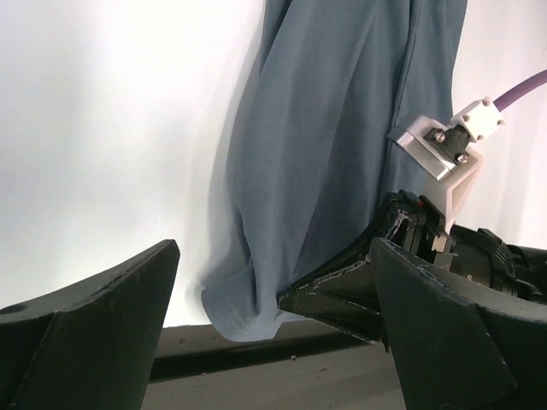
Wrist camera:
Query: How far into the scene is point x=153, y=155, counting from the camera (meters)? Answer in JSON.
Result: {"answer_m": 0.213}
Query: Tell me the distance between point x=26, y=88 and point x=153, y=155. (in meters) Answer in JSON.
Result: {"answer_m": 0.070}
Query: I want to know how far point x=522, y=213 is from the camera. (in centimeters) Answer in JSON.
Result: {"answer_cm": 50.4}
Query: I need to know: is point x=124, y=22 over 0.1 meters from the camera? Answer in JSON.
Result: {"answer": true}
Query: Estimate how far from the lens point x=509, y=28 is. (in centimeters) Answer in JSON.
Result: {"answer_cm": 41.8}
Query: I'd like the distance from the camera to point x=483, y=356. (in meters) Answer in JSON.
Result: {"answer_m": 0.070}
